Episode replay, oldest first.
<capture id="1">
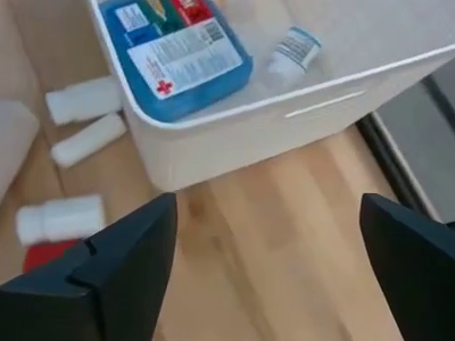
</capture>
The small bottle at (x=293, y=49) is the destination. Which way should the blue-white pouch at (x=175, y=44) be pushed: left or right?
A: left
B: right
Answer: B
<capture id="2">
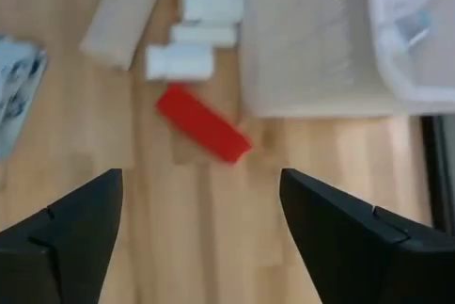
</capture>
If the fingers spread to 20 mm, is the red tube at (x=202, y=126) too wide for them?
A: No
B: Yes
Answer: B
